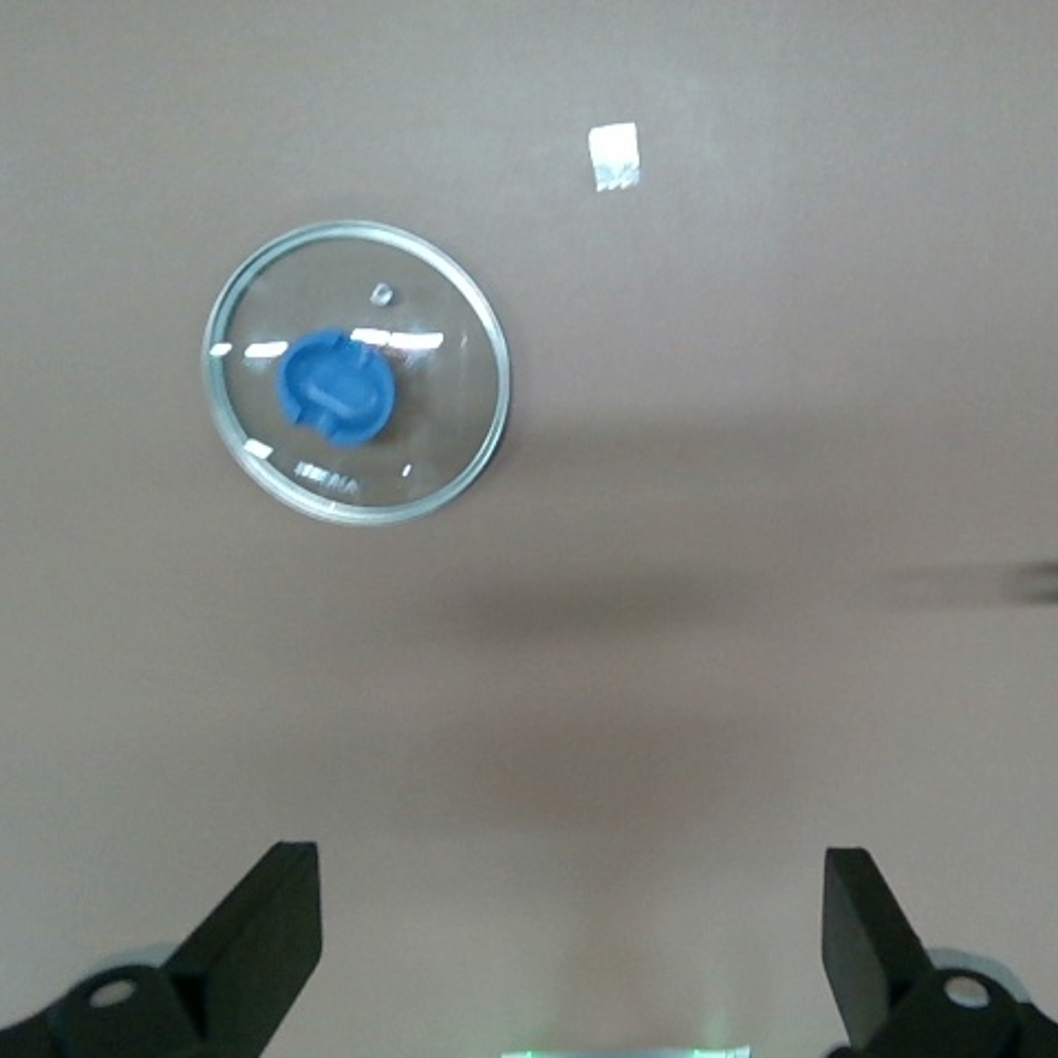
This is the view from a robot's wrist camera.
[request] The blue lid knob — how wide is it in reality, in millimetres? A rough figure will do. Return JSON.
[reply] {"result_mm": 64}
